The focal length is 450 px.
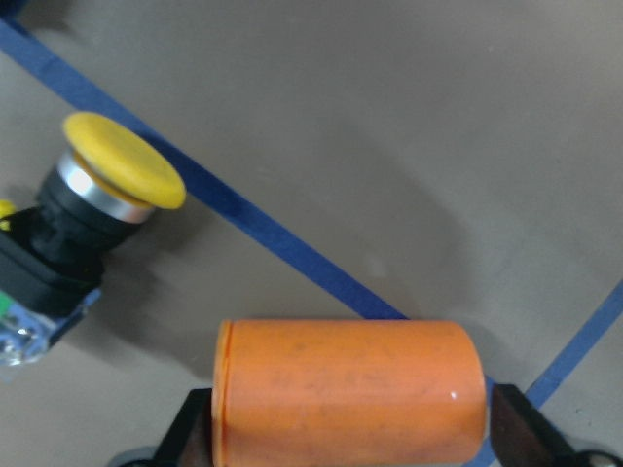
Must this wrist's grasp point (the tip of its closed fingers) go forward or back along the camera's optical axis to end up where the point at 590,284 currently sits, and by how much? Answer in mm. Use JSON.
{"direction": "forward", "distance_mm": 20}

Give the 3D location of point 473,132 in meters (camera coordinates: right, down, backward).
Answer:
(0.058, -0.037, -0.165)

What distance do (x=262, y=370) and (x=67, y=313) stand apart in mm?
62

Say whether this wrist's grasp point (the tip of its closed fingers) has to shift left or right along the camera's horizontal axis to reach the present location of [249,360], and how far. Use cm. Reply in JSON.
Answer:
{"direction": "left", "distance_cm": 3.2}

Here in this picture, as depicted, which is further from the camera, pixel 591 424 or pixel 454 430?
pixel 591 424

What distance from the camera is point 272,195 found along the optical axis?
0.161 metres

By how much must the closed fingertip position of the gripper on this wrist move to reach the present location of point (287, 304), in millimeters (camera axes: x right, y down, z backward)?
(-22, -32, -9)

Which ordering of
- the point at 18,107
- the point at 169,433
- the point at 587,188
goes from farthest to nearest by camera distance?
the point at 587,188 → the point at 18,107 → the point at 169,433

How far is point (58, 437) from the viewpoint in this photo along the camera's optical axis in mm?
169

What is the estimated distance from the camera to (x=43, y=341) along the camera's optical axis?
135 mm

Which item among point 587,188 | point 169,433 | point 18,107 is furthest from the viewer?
point 587,188

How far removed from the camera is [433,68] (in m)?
0.159

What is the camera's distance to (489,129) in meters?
0.165

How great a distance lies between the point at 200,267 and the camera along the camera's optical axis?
163mm

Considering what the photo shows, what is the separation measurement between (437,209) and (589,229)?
6.3cm

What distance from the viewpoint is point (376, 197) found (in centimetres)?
16.5

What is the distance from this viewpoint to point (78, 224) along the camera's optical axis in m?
0.128

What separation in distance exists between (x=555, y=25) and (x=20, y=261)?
0.192m

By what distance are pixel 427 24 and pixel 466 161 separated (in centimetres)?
5.0

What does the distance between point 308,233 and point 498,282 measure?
0.255 feet

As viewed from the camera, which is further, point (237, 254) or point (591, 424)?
point (591, 424)

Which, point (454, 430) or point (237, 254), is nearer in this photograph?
point (454, 430)

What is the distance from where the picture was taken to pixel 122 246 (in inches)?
6.28

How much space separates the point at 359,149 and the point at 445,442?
0.099 meters

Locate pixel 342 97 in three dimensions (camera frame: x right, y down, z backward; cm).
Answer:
(1.0, -4.8, -15.8)

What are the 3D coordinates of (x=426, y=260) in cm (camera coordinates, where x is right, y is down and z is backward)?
(4.3, 0.9, -17.2)

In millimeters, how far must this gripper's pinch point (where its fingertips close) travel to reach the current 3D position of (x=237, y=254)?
65
